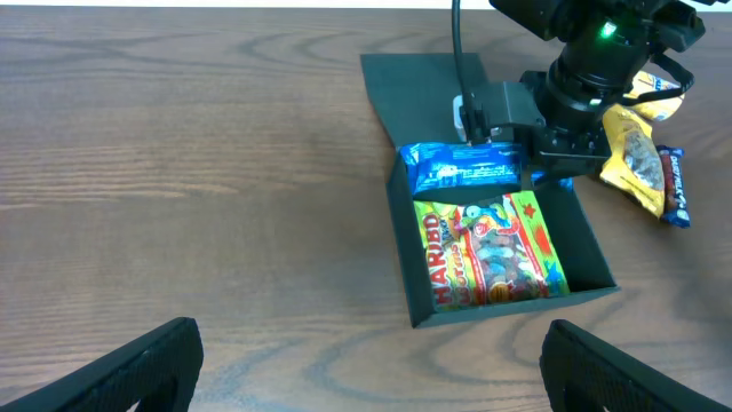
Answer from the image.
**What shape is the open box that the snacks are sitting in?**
The open box is rectangular.

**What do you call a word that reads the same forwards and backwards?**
A palindrome

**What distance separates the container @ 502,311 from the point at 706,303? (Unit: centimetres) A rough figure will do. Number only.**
28

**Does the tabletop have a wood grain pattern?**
Yes, the tabletop has a visible wood grain pattern.

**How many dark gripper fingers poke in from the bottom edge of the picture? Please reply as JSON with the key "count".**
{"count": 2}

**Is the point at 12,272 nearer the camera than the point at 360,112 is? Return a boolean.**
true

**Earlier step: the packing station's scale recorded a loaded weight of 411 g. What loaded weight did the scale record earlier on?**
The scale recorded a loaded weight of 411 g.

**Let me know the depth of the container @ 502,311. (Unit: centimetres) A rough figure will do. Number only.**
39

